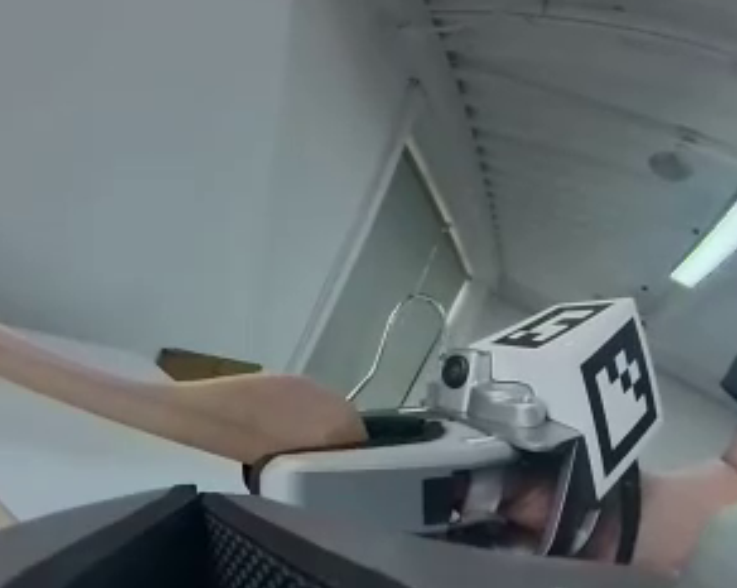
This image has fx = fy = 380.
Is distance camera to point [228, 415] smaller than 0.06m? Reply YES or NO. NO
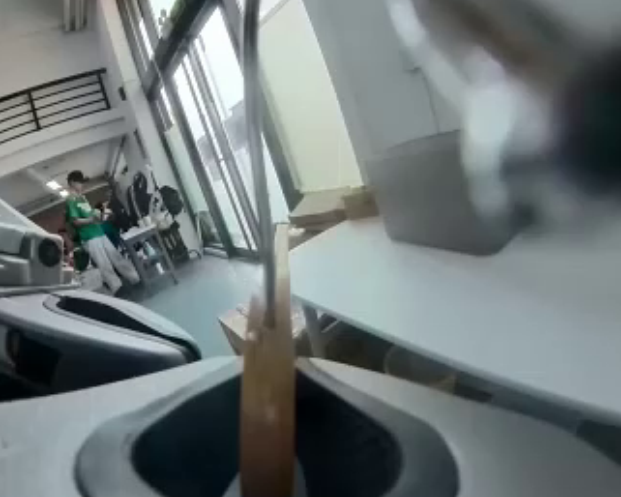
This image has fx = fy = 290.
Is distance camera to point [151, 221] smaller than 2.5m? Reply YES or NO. NO
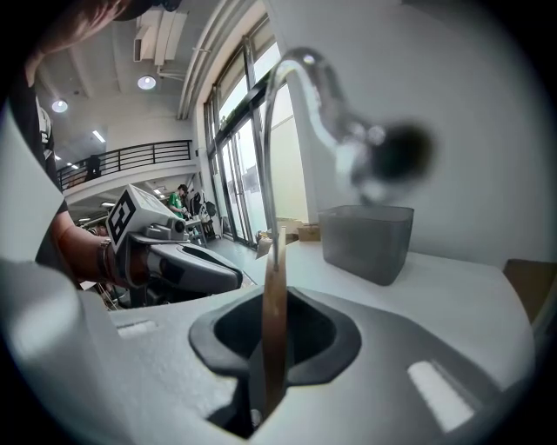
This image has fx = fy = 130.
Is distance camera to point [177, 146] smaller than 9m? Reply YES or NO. YES
